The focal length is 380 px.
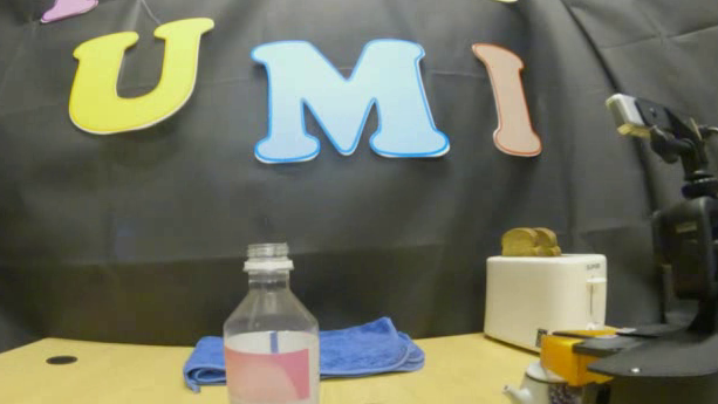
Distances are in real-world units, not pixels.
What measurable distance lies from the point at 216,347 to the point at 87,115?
0.62m

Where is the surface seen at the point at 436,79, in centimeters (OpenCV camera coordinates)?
(18.8, -31.8, 80.6)

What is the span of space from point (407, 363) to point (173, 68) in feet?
2.60

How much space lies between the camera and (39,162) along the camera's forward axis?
59.4 cm

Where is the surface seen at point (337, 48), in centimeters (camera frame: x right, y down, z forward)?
(-2.7, -38.9, 77.5)

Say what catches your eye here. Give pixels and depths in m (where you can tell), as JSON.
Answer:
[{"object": "folded blue towel", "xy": [370, 351], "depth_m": 0.535}, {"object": "white toaster", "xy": [547, 296], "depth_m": 0.514}, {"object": "clear water bottle", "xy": [272, 376]}]

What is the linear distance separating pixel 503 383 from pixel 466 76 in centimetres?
72.6

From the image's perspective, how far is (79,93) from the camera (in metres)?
0.64

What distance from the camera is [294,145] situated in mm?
701

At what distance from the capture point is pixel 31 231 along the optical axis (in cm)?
56.5

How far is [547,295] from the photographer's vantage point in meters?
0.51

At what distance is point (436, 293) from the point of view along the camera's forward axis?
2.336 feet

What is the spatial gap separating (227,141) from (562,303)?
66.8cm

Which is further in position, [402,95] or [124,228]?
[402,95]

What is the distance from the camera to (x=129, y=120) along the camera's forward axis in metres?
0.65

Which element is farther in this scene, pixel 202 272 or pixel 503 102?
pixel 503 102

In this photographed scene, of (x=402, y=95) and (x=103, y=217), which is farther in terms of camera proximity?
(x=402, y=95)

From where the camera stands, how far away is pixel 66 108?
63.3 centimetres
